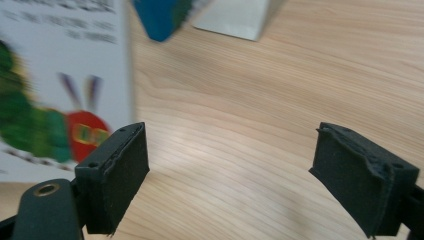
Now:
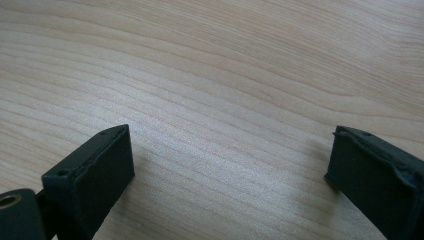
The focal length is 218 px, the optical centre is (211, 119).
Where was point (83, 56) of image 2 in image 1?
[207, 134]
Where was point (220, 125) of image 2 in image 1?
[319, 198]
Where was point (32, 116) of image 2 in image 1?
[177, 178]
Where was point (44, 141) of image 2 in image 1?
[186, 198]
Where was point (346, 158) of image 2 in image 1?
on the gripper
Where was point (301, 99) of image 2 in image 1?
hidden
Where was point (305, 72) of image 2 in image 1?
hidden
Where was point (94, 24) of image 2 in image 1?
[213, 109]
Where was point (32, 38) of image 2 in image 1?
[172, 119]
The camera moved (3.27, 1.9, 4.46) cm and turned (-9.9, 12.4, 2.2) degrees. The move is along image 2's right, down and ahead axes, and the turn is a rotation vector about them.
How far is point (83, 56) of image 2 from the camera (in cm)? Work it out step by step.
Same point in image 1: (207, 134)
Lens distortion: small
Corrected for the turn = (207, 134) rotated by (9.9, -12.4, -2.2) degrees = (159, 97)
Parallax in x = 159 − 83 = 76 px
Pixels from centre = 159 − 211 = -52 px
Depth = (focal length × move right − pixels from centre × move ahead) ÷ parallax = (218 × 3.27 − (-52) × 4.46) ÷ 76 = (712.86 − (-231.92)) ÷ 76 = 944.78 ÷ 76 = 12.4 cm
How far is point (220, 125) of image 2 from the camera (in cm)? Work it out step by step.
Same point in image 1: (319, 198)
Lens distortion: small
Corrected for the turn = (319, 198) rotated by (9.9, -12.4, -2.2) degrees = (264, 150)
Parallax in x = 264 − 220 = 44 px
Pixels from centre = 264 − 211 = 53 px
Depth = (focal length × move right − pixels from centre × move ahead) ÷ parallax = (218 × 3.27 − 53 × 4.46) ÷ 44 = (712.86 − 236.38) ÷ 44 = 476.48 ÷ 44 = 10.8 cm
